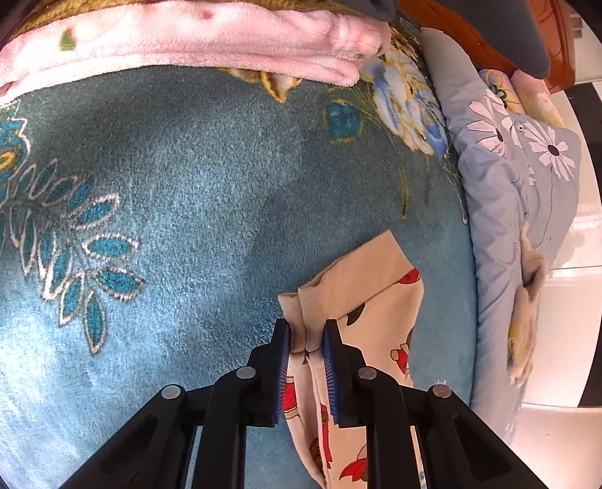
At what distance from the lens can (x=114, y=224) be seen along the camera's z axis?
8.7 cm

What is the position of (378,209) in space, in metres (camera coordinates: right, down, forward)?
(0.060, -0.028, 0.181)

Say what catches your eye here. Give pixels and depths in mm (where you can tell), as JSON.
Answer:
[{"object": "light blue daisy-print quilt", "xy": [514, 186]}, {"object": "orange wooden headboard", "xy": [472, 41]}, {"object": "teal flowered blanket", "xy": [179, 203], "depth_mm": 106}, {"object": "folded pink fleece blanket", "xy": [187, 38]}]

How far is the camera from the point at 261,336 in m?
0.120

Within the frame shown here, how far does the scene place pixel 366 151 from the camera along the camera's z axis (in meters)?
0.184

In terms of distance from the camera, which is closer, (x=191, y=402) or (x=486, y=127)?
(x=191, y=402)

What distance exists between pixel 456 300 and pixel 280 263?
0.764 feet

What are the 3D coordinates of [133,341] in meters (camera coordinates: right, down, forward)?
(-0.076, 0.042, 0.085)

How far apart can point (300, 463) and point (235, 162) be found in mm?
198

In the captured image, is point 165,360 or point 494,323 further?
point 494,323

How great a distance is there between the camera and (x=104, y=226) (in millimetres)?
84

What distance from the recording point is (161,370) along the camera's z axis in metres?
0.090

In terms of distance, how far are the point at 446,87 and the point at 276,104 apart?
0.304m

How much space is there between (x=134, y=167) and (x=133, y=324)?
0.240ft

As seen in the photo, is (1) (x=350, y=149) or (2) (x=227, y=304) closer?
(2) (x=227, y=304)

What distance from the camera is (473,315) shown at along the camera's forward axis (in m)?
0.274

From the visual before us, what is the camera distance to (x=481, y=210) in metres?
0.258

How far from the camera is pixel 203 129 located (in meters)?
0.116
